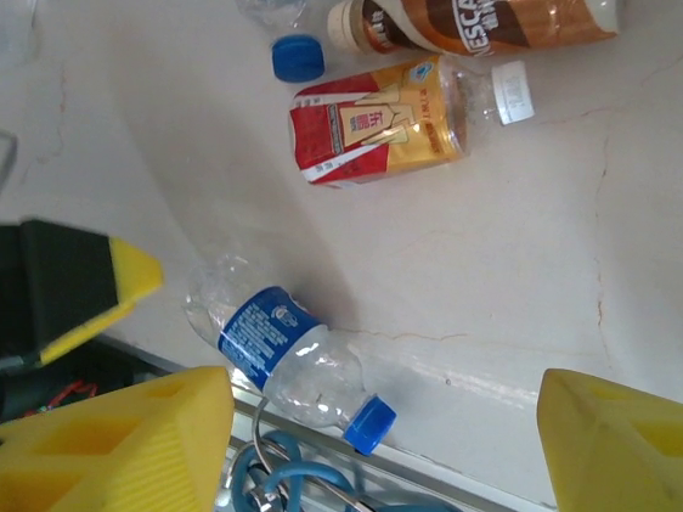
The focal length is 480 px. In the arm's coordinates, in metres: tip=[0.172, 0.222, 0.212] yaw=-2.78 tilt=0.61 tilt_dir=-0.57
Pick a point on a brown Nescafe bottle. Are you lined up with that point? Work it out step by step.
Brown Nescafe bottle: pixel (479, 3)
Going straight down, the gripper lands at: (516, 283)
Offset right in the picture: about -0.010 m
Offset up in the picture: about 0.142 m
Picture right, in the arm's axes = (cos(yaw), sin(yaw)) = (cos(-2.78), sin(-2.78)) = (-0.935, -0.354)
Picture up, in the arm's axes = (-sin(yaw), cos(yaw)) = (0.354, -0.935)
Move = offset right * picture right + offset up * picture up = -0.010 * (-0.935, -0.354) + 0.142 * (0.354, -0.935) = (0.060, -0.129) m
New position = tip + move = (0.172, 0.222) + (0.060, -0.129) = (0.232, 0.093) m
Length of the move = sqrt(0.060^2 + (-0.129)^2) = 0.142 m
Lined up (within 0.02 m)? 0.142 >= 0.02, so no
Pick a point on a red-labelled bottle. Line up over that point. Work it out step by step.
Red-labelled bottle: pixel (379, 124)
Going straight down, the gripper lands at: (516, 283)
Offset right in the picture: about -0.062 m
Offset up in the picture: about 0.087 m
Picture right, in the arm's axes = (cos(yaw), sin(yaw)) = (cos(-2.78), sin(-2.78)) = (-0.935, -0.354)
Picture up, in the arm's axes = (-sin(yaw), cos(yaw)) = (0.354, -0.935)
Move = offset right * picture right + offset up * picture up = -0.062 * (-0.935, -0.354) + 0.087 * (0.354, -0.935) = (0.089, -0.059) m
New position = tip + move = (0.172, 0.222) + (0.089, -0.059) = (0.261, 0.163) m
Length of the move = sqrt(0.089^2 + (-0.059)^2) = 0.107 m
Already lined up (within 0.02 m)? 0.107 >= 0.02, so no
